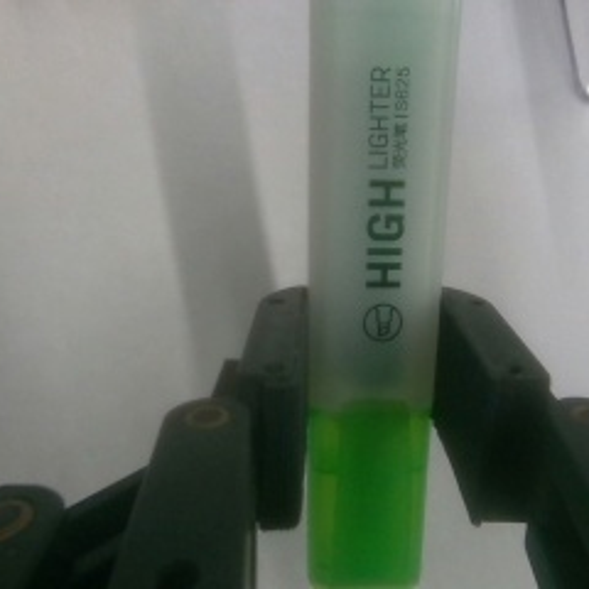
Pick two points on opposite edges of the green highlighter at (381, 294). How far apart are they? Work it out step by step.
Actual span ≈ 1.9 cm
Edge pixels: (310, 293), (437, 295)
Span in the image = √((437 − 310)² + (295 − 293)²) = 127 px
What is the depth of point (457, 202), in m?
0.174
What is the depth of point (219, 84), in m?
0.145
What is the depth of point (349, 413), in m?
0.081
